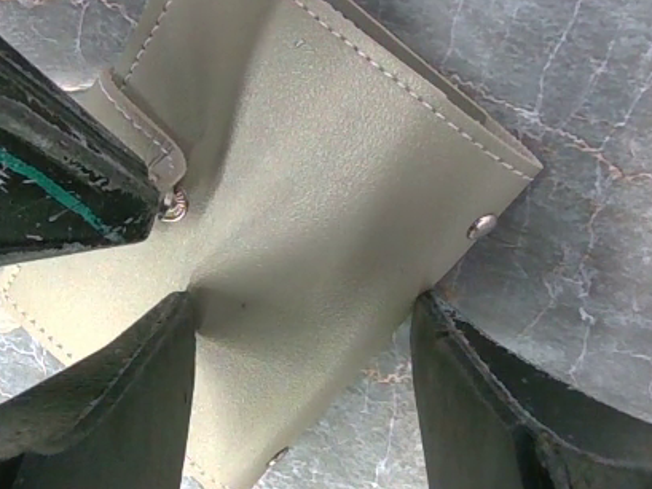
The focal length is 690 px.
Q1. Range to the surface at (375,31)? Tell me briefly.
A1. From the lens, the surface at (375,31) is about 0.139 meters away.

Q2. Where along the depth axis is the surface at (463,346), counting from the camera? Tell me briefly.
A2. In camera coordinates, the surface at (463,346) has a depth of 0.110 meters.

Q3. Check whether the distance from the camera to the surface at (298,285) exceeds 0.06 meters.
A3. yes

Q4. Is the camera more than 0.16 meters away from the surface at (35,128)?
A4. no

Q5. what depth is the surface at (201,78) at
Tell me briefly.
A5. From the lens, the surface at (201,78) is about 0.134 meters away.

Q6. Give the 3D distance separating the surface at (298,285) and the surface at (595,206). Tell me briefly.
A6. The distance from the surface at (298,285) to the surface at (595,206) is 0.062 meters.

